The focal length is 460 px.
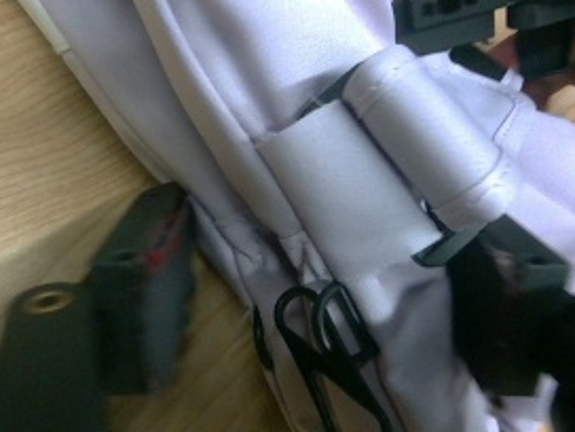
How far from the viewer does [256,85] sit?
0.080 m

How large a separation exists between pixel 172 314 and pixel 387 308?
0.038m

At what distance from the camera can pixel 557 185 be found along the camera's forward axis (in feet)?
0.331

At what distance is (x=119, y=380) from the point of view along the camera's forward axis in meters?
0.072

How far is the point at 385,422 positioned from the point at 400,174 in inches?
1.73

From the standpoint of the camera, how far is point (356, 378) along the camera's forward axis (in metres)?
0.084

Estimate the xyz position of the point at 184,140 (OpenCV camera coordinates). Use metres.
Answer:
(-0.020, -0.015, 0.089)

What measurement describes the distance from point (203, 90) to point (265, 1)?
18mm

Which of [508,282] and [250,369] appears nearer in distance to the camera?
[508,282]

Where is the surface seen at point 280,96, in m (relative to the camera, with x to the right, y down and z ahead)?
(-0.001, -0.021, 0.080)

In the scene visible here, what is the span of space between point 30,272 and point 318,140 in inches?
2.52

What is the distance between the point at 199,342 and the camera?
104 mm

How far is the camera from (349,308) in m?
0.083

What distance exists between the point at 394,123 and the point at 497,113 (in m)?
0.039

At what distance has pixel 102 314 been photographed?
6.9 cm

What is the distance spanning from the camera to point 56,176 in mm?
100

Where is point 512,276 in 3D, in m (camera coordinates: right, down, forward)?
(0.034, 0.009, 0.072)

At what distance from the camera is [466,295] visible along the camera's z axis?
0.271ft

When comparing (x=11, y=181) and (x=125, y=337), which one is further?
(x=11, y=181)

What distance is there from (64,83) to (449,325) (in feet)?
0.335

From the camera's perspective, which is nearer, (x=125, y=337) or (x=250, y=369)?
(x=125, y=337)
